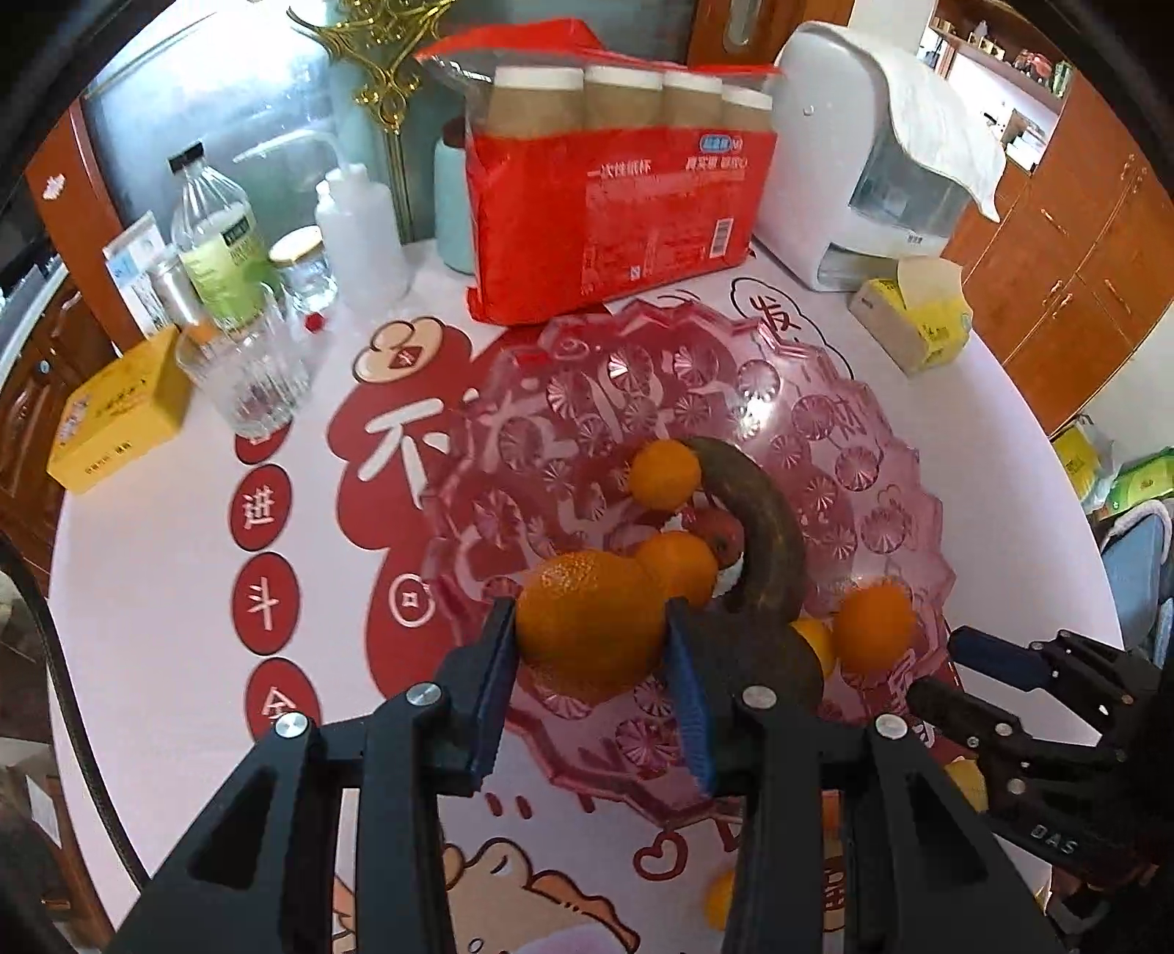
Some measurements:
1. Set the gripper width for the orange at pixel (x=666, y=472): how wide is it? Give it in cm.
Looks like 3.9 cm.
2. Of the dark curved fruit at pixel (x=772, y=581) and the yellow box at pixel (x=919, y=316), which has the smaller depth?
The dark curved fruit is nearer the lens.
